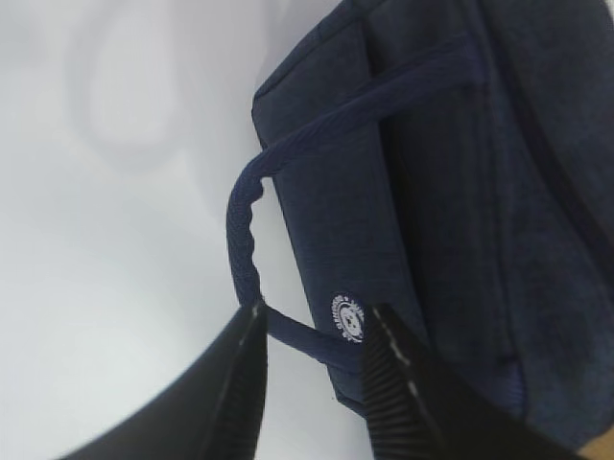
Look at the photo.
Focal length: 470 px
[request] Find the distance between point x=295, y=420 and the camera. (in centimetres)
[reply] 35.7 cm
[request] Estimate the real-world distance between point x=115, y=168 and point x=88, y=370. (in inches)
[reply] 5.4 in
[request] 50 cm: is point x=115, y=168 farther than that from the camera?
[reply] nope
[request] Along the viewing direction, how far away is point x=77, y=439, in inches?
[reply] 12.7 in
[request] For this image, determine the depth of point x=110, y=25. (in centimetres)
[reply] 31.4 cm
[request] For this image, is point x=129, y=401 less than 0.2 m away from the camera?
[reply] nope
